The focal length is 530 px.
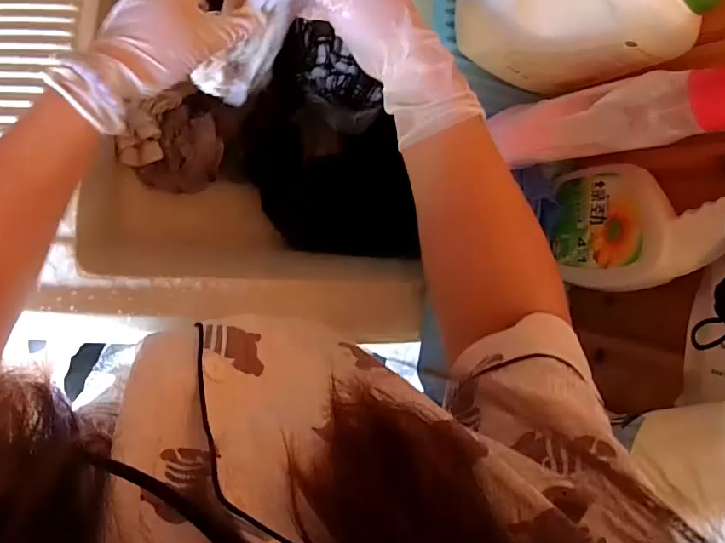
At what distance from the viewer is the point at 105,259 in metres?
0.56

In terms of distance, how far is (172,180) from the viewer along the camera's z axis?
57.0 cm

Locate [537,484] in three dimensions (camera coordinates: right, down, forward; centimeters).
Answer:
(8.7, 9.6, 22.1)

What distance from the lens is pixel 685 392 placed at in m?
0.40

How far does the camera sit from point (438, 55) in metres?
0.32

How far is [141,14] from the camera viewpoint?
0.28 m

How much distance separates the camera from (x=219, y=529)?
0.17 m

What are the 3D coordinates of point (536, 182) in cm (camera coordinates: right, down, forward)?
(18.5, -8.8, 52.2)

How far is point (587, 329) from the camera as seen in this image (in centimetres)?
55.2

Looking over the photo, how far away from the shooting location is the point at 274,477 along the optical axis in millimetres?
217

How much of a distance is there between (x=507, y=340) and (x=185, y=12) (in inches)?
11.54

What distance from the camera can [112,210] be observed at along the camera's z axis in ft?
1.83

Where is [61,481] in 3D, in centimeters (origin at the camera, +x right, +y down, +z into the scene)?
(-10.1, 7.8, 15.3)
